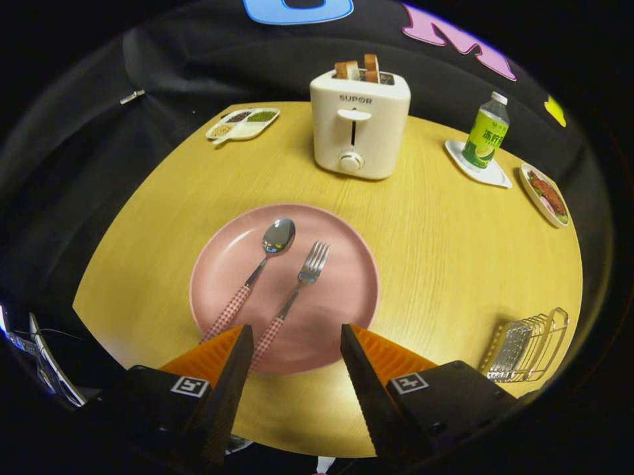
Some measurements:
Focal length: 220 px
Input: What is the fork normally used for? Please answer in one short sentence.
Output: A fork is normally used for picking up and eating food.
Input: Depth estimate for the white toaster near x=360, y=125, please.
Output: 8.7 inches
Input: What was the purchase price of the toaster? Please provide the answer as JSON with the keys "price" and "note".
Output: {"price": null, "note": "The purchase price cannot be determined from the photo."}
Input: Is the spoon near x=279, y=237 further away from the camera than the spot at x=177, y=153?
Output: no
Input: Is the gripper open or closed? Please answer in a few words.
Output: The gripper is open.
